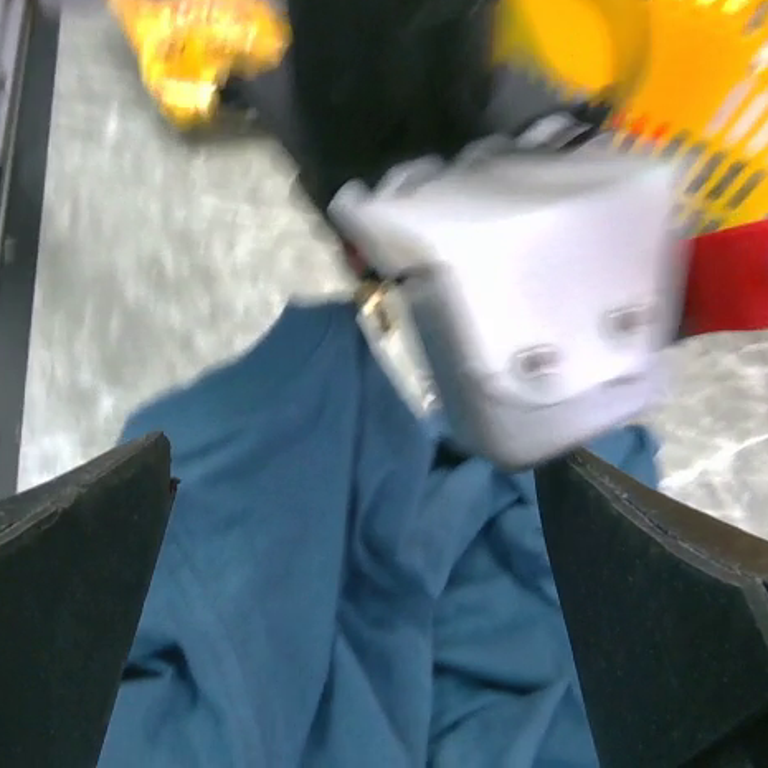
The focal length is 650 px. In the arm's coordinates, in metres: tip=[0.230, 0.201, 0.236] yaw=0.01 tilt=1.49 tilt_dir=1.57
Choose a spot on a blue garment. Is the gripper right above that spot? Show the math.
Blue garment: pixel (331, 494)
Spot straight below the gripper: (310, 657)
Offset right in the image ≈ 0.000 m
Offset up in the image ≈ 0.031 m
Image right, in the arm's axes = (cos(yaw), sin(yaw)) = (cos(0.01), sin(0.01)) = (1.000, 0.010)
Image up, in the arm's axes = (-sin(yaw), cos(yaw)) = (-0.010, 1.000)
Move = offset right × image right + offset up × image up = 0.000 × (1.000, 0.010) + 0.031 × (-0.010, 1.000) = (0.000, 0.031) m
New position = tip + move = (0.230, 0.201) + (0.000, 0.031) = (0.230, 0.232) m
Length of the move = √(0.000² + 0.031²) = 0.031 m
Lined up (within 0.02 m)? 0.031 ≥ 0.02, so no
